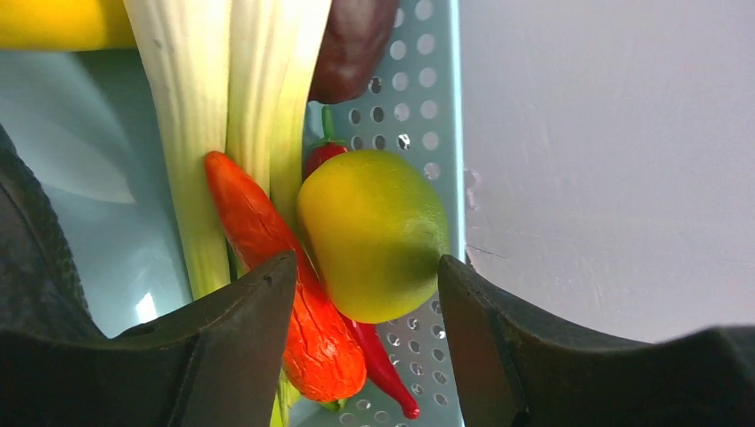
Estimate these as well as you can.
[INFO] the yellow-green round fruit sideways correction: right: 3 mm
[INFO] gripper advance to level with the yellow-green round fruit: 9 mm
